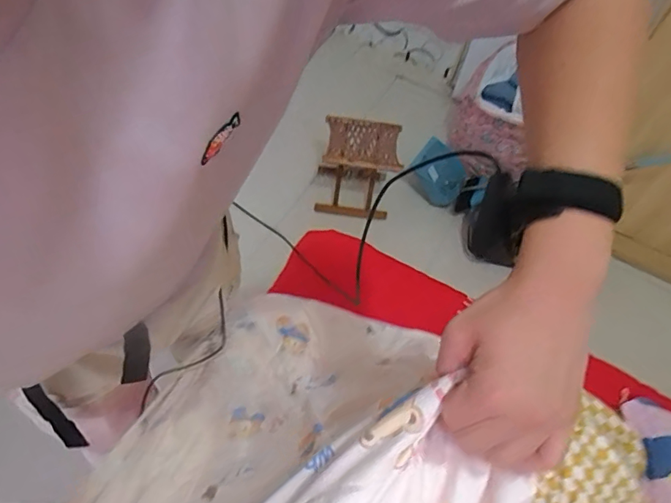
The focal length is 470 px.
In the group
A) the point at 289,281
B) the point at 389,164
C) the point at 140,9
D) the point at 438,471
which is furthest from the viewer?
the point at 389,164

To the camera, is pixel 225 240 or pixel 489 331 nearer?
pixel 489 331

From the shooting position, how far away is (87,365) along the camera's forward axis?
63.3cm

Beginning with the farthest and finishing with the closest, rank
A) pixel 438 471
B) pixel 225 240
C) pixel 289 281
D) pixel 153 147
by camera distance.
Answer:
1. pixel 289 281
2. pixel 225 240
3. pixel 438 471
4. pixel 153 147

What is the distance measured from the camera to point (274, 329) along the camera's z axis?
100.7cm

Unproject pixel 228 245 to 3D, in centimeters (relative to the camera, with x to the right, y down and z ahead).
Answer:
(-17.7, -1.1, 77.7)

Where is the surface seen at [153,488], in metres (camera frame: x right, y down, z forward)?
(-0.254, 0.332, 0.657)

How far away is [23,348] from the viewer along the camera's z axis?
316 millimetres

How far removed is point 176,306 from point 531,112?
1.730 feet

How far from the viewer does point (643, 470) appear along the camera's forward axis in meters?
0.98

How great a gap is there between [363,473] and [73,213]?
0.26m

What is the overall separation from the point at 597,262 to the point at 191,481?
24.27 inches

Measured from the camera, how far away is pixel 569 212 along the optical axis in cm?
31.6

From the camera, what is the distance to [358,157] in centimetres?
167.6

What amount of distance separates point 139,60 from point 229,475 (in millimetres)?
607

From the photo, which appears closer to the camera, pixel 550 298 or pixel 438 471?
pixel 550 298

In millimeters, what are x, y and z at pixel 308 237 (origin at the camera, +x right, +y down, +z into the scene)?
(-74, -38, 1302)

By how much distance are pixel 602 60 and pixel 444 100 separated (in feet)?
6.85

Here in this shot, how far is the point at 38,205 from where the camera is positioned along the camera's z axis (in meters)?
0.24

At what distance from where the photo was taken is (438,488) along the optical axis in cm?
36.9

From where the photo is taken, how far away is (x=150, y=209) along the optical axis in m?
0.28

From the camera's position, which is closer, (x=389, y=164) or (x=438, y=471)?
(x=438, y=471)

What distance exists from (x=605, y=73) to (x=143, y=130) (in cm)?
29.8
